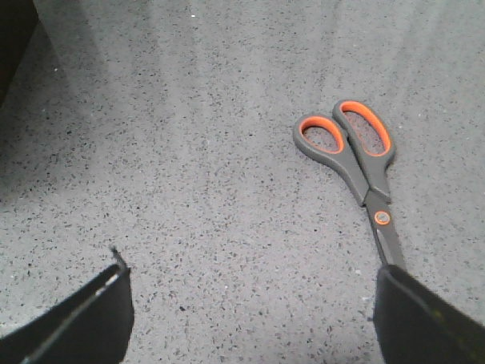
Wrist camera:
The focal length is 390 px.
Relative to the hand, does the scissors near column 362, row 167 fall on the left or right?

Right

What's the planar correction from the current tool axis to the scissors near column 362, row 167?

3.3 inches to the right and 1.0 inches down

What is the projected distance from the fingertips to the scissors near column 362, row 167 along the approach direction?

Roughly 7.5 inches

